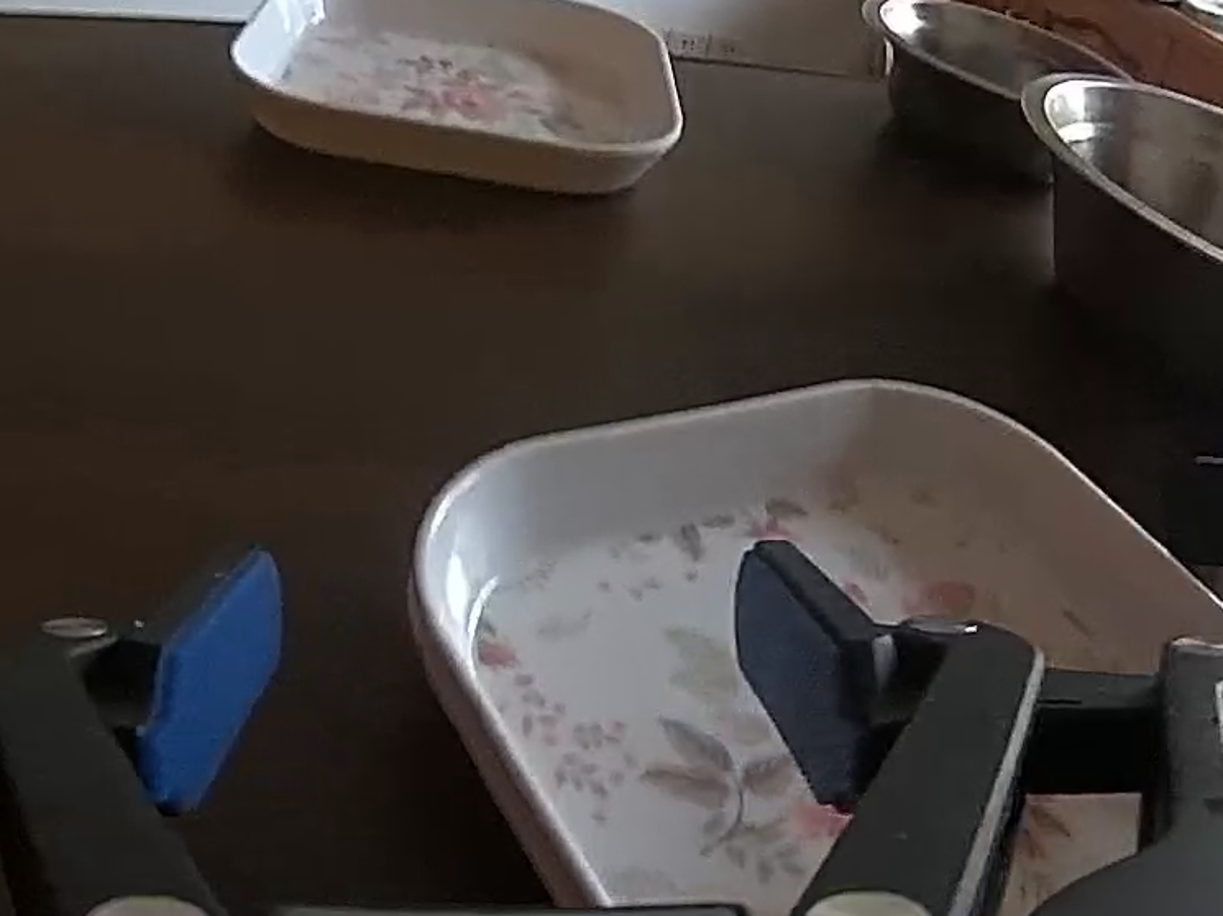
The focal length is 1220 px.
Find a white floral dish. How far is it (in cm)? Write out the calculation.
Pixel: (407, 69)
Endpoints: (235, 41), (680, 116)
Apparent span = √((680 − 235)² + (116 − 41)²) = 451 px
Real span ≈ 15.2 cm
Distance = focal length × real span / apparent span = 1220 × 15.2 / 451 = 41.1 cm
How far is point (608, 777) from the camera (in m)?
0.18
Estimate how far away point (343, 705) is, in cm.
18.9
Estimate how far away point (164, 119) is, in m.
0.38
